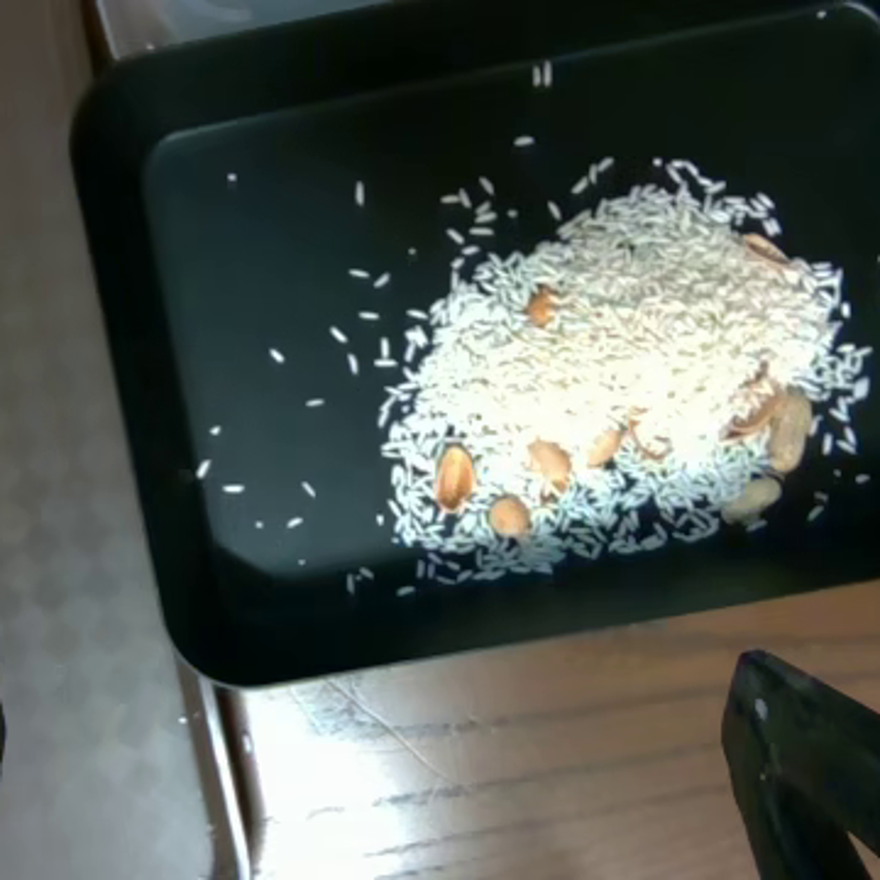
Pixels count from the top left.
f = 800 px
(1) Question for the scene: gripper goes 10 cm ahead in its facing direction — is the black tray @ x=233, y=133 still beyond it? (Y/N)
Solution: Y
(2) Is the pointing axis of your fingers within 5 cm of the black tray @ x=233, y=133? (Y/N)
Solution: N
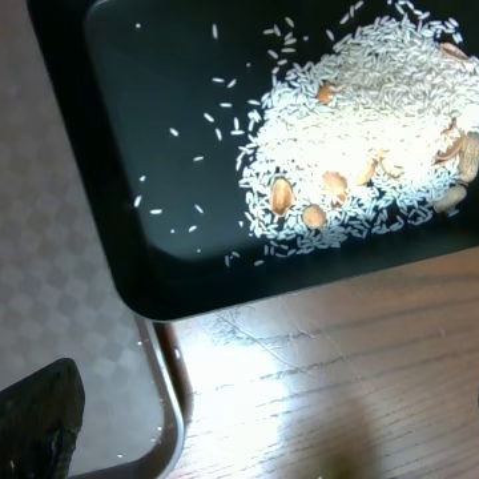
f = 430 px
(3) Question for the scene: gripper goes 40 cm ahead in its facing direction — is the black tray @ x=136, y=57 still beyond it? (Y/N)
Solution: N
(4) Is the pointing axis of your fingers within 5 cm of the black tray @ x=136, y=57? (Y/N)
Solution: N
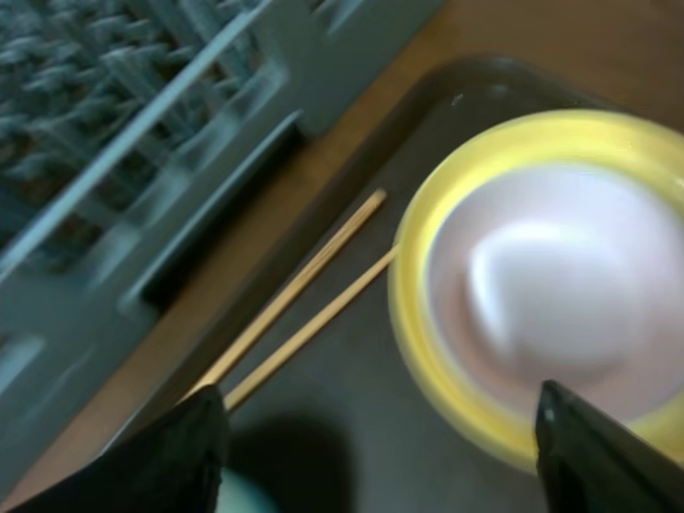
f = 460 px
(5) Question for the scene: gripper goes 20 cm ahead in its facing direction — is the black tray @ x=345, y=443 still beyond it? (Y/N)
Solution: N
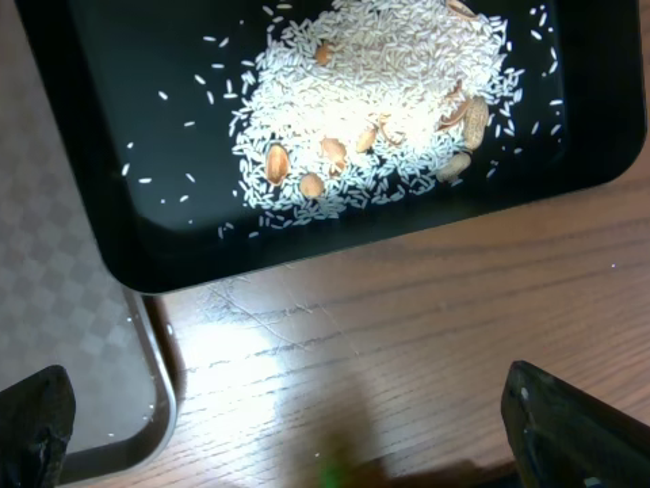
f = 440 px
(6) Question for the scene: gripper goes 35 cm ahead in its facing direction — is the black tray @ x=122, y=49 still beyond it? (Y/N)
Solution: N
